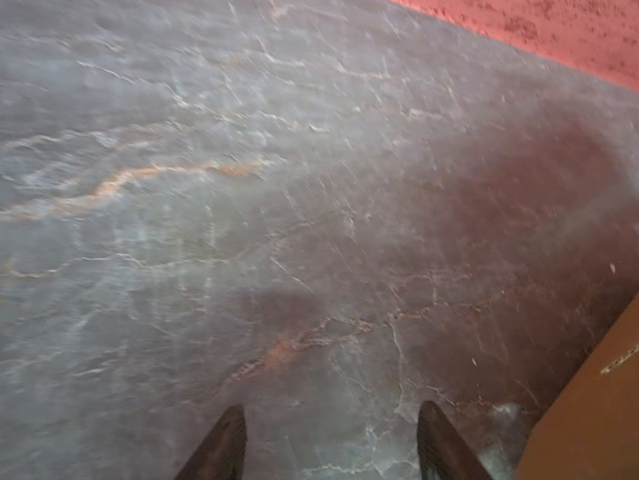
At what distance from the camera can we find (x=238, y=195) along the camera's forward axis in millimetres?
187

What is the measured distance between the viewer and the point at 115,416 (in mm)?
129

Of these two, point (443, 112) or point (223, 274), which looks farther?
point (443, 112)

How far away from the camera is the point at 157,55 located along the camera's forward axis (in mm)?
217

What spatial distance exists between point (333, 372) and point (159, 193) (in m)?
0.121

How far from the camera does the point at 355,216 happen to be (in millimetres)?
204

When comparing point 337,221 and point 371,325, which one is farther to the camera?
point 337,221

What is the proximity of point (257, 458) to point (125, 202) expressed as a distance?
0.125 meters

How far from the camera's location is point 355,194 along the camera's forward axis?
212 millimetres

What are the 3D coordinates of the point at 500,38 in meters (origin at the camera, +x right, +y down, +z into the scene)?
(0.235, -0.244, 0.415)

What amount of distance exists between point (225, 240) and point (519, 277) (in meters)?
0.192

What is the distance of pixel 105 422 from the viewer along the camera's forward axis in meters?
0.127

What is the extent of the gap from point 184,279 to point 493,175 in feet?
0.788

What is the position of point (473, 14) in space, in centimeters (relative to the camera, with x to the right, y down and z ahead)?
(18.9, -25.8, 39.3)

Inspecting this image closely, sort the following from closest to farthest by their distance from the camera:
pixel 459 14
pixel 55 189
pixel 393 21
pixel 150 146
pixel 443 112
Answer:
pixel 55 189 → pixel 150 146 → pixel 443 112 → pixel 393 21 → pixel 459 14

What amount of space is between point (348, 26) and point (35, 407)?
0.323m

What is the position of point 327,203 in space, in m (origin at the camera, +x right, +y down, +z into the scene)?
(0.005, -0.021, 0.202)

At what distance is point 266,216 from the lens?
0.611 ft

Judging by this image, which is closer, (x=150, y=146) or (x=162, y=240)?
(x=162, y=240)

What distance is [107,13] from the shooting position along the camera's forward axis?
0.724 ft

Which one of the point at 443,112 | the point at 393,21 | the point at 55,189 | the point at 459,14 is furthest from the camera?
the point at 459,14

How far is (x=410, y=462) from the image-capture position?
0.493 ft

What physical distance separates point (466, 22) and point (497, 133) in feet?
0.637
